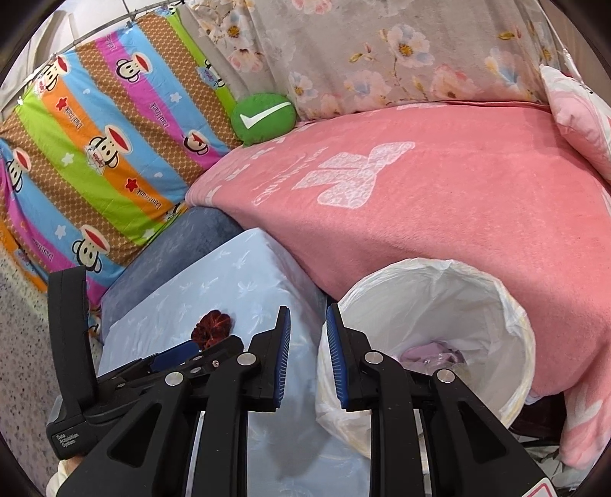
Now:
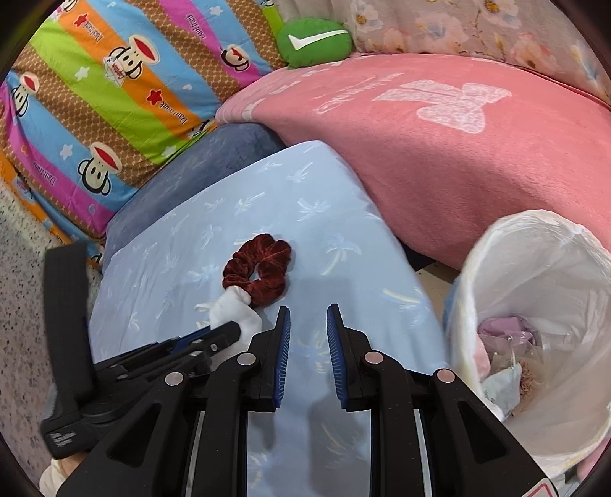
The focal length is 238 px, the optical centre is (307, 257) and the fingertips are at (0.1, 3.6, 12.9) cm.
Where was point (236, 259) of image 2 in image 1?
[198, 327]
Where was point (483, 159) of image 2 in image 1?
[360, 230]
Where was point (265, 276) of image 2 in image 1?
[214, 337]
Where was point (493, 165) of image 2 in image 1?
[368, 233]
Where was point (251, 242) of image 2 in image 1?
[206, 316]
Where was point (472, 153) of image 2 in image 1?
[352, 227]
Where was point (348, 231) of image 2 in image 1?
[265, 302]
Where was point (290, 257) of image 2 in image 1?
[231, 323]
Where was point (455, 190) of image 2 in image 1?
[350, 256]
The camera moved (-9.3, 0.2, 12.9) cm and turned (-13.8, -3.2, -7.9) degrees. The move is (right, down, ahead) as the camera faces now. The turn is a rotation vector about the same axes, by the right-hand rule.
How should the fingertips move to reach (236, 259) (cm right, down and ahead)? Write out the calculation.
Match in image 1: (198, 327)
Lens distortion: too large to triangulate
Estimated depth ≈ 24.7 cm
Right of the camera ≈ -7.6 cm
Down from the camera ≈ 0.2 cm
Offset = (right, down, depth) - fingertips = (-7.6, 0.2, 24.7) - (0.1, 3.6, 12.9) = (-7.7, -3.4, 11.8) cm
Would closing now pinch that exact spot? no
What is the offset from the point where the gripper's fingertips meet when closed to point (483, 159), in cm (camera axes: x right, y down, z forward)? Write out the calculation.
Match in image 1: (360, 230)
Lens distortion: too large to triangulate
Estimated depth ≈ 20.0 cm
Right of the camera ≈ 20.4 cm
Down from the camera ≈ -11.4 cm
Offset = (right, down, depth) - fingertips = (20.4, -11.4, 20.0) - (0.1, 3.6, 12.9) = (20.3, -15.0, 7.1) cm
Would closing now pinch that exact spot? no
